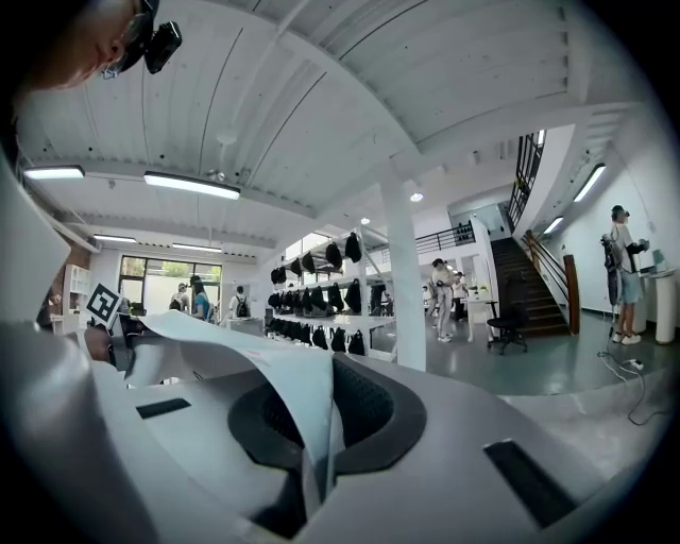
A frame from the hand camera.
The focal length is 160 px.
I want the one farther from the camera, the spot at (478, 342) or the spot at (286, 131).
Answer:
The spot at (478, 342).
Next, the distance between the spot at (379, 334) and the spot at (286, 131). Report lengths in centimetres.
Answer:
My estimate is 449cm.
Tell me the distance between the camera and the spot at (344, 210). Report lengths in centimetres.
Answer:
About 243cm from the camera.
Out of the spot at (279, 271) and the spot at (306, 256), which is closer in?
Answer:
The spot at (306, 256) is nearer the lens.
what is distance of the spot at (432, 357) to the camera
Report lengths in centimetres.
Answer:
Roughly 203cm.
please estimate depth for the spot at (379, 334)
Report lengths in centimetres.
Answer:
Estimated at 411cm.
